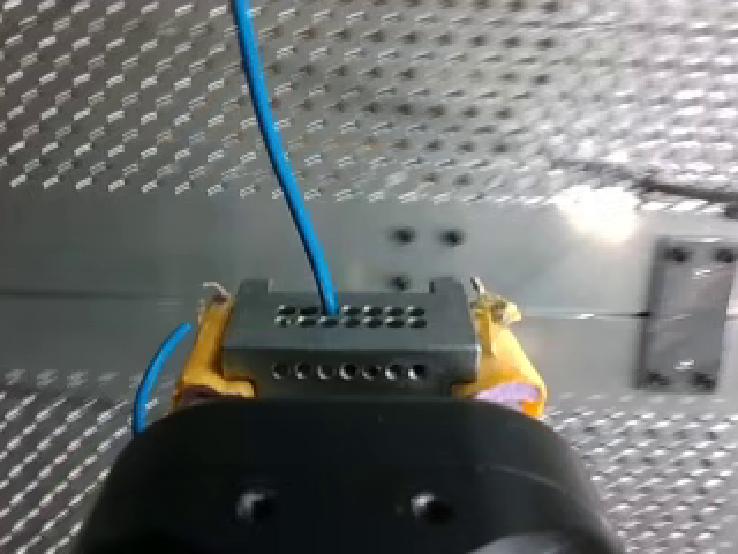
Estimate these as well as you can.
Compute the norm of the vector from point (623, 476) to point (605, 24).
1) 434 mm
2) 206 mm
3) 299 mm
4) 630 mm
3
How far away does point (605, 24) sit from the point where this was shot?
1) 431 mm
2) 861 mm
1
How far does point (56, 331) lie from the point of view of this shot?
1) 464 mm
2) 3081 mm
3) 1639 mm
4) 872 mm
1
